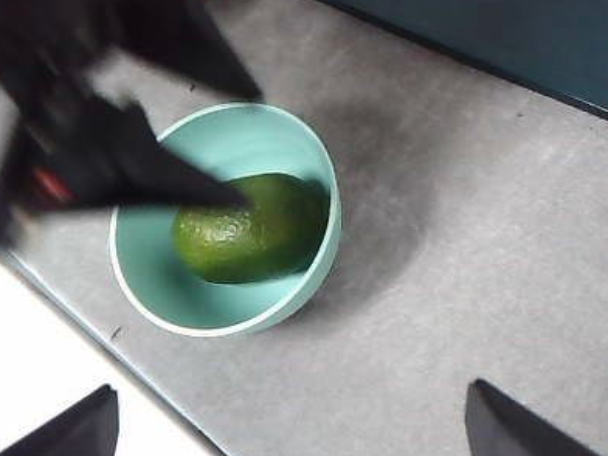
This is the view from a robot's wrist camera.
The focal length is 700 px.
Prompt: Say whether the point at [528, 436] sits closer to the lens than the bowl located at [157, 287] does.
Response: Yes

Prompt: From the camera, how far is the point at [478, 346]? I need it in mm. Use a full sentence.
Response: The range from the camera to the point at [478, 346] is 328 millimeters.

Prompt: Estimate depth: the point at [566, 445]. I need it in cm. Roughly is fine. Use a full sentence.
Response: The depth of the point at [566, 445] is 10 centimeters.

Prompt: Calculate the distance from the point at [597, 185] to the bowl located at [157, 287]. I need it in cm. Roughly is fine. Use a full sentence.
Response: The point at [597, 185] and the bowl located at [157, 287] are 22 centimeters apart.

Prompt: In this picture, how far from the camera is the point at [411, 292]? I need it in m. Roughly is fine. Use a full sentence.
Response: The camera is separated from the point at [411, 292] by 0.35 meters.

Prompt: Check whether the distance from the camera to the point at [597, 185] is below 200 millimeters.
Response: No

